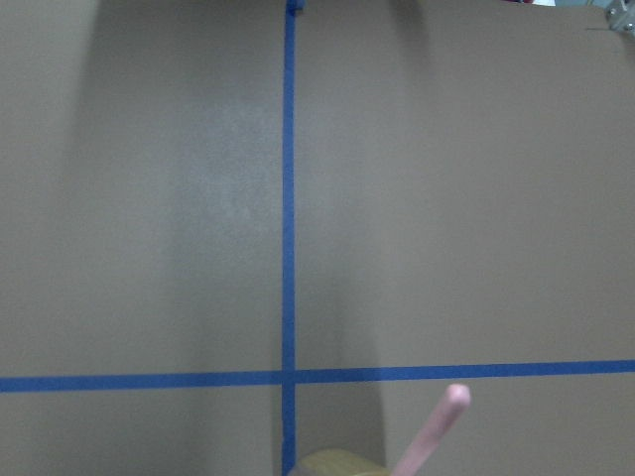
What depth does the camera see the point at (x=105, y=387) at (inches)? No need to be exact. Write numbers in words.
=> Thirteen inches.
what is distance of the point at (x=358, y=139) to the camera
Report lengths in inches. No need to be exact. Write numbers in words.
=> Seventeen inches.
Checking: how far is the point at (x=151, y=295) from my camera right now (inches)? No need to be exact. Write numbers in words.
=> Fourteen inches.
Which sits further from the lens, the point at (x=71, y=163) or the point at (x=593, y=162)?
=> The point at (x=593, y=162).
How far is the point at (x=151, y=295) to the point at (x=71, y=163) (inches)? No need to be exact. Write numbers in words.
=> Five inches.
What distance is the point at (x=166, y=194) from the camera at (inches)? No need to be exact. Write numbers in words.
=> Fifteen inches.
